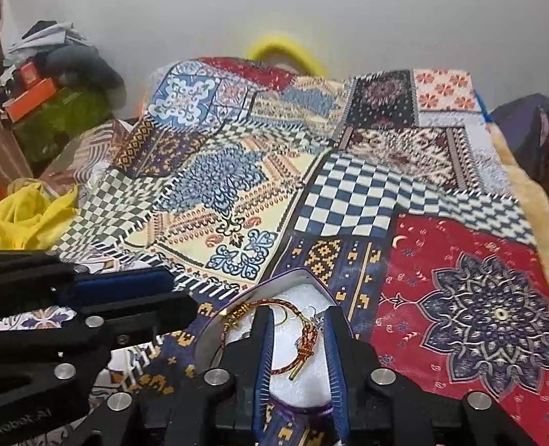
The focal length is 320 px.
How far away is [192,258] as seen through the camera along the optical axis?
0.28 metres

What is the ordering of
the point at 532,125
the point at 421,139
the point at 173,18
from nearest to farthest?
1. the point at 421,139
2. the point at 532,125
3. the point at 173,18

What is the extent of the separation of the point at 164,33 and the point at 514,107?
1.60 meters

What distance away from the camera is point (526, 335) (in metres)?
0.15

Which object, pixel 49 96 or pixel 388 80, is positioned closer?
pixel 388 80

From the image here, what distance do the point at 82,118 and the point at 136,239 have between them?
151.2cm

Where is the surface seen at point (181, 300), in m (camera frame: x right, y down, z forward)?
(-0.041, 0.033, 0.132)

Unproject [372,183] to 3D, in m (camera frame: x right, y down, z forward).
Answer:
(0.099, -0.041, 0.308)

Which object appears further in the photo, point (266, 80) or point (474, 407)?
point (266, 80)

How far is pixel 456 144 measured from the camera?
17.45 inches

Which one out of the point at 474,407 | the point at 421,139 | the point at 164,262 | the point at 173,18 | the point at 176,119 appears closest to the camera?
the point at 474,407

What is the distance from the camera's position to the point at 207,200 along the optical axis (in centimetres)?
31.4

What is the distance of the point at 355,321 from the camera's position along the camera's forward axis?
0.671ft

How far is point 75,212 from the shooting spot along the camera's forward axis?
1.885 ft

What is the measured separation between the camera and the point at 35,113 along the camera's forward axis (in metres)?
1.15

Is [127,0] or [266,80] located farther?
[127,0]

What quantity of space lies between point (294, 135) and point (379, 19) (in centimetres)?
93.9

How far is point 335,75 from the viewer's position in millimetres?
1260

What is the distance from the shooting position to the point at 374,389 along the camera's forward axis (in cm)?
6.9

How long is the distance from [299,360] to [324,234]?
5.07 inches

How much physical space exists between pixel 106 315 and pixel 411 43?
1373mm

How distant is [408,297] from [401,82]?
541 mm

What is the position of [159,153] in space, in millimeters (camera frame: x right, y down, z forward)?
(-203, -123, 523)
